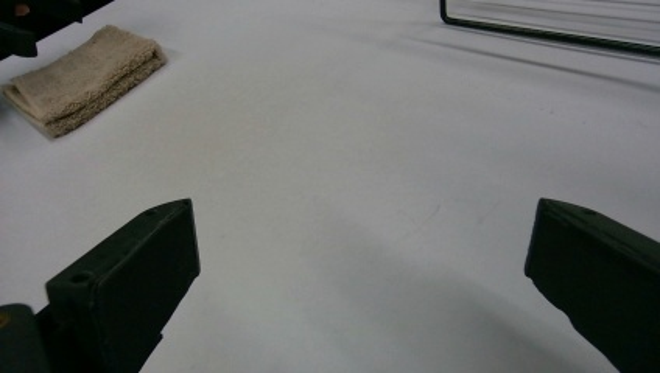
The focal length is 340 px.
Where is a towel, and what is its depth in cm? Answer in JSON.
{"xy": [83, 76], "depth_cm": 31.8}
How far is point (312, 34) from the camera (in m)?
0.29
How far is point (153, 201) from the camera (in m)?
0.21
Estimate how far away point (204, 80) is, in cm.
28.8
